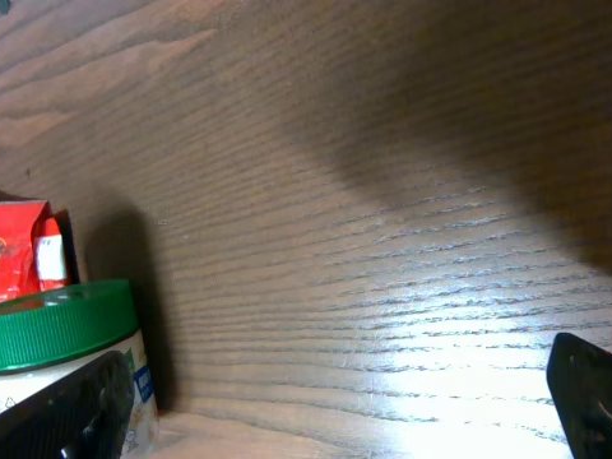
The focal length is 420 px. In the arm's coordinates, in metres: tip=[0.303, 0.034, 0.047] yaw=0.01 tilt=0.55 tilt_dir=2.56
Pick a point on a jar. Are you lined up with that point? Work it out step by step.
Jar: at (42, 333)
Going straight down, the gripper lands at: (406, 305)
Error right in the image ≈ -0.136 m
Error up in the image ≈ -0.019 m
Image right, in the arm's axes = (cos(yaw), sin(yaw)) = (cos(0.01), sin(0.01)) = (1.000, 0.010)
Image up, in the arm's axes = (-sin(yaw), cos(yaw)) = (-0.010, 1.000)
Move = error right × image right + error up × image up = -0.136 × (1.000, 0.010) + (-0.019) × (-0.010, 1.000) = (-0.136, -0.020) m
New position = tip + move = (0.303, 0.034) + (-0.136, -0.020) = (0.167, 0.014) m
Distance to move = √((-0.136)² + (-0.020)²) = 0.137 m
Lined up (within 0.02 m)? 0.137 ≥ 0.02, so no
